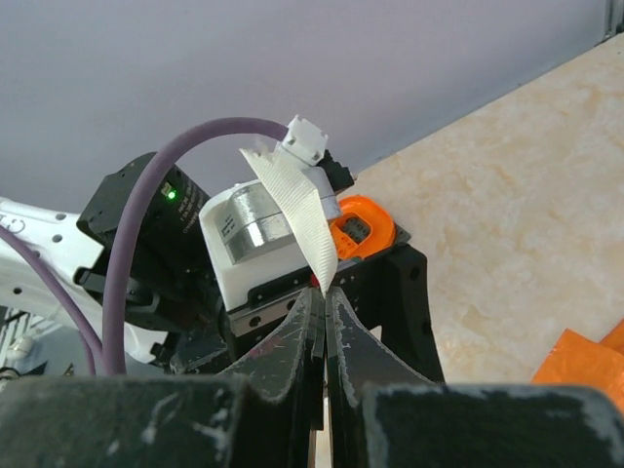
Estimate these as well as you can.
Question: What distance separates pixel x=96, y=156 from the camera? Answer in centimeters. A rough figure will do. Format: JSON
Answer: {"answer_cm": 66}

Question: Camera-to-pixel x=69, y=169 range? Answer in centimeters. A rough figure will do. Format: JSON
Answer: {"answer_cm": 67}

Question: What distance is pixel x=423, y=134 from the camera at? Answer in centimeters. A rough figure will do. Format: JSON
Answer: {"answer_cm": 76}

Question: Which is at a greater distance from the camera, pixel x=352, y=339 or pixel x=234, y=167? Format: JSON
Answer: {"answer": "pixel x=234, y=167"}

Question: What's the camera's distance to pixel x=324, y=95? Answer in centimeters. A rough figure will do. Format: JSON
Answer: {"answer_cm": 66}

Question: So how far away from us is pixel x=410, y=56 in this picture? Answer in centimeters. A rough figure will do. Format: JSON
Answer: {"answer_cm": 65}

